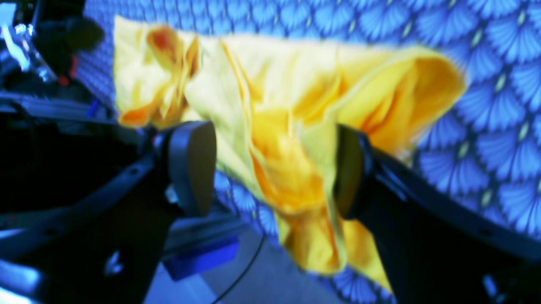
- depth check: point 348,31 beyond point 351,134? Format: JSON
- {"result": true}
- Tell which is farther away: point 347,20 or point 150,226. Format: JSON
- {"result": "point 347,20"}
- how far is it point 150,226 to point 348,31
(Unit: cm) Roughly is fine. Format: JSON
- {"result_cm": 18}
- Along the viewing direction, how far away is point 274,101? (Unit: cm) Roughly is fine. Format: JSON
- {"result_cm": 18}
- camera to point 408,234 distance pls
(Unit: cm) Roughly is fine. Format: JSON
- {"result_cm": 7}
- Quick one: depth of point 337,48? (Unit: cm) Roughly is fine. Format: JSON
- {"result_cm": 16}
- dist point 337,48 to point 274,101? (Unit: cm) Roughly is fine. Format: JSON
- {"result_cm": 6}
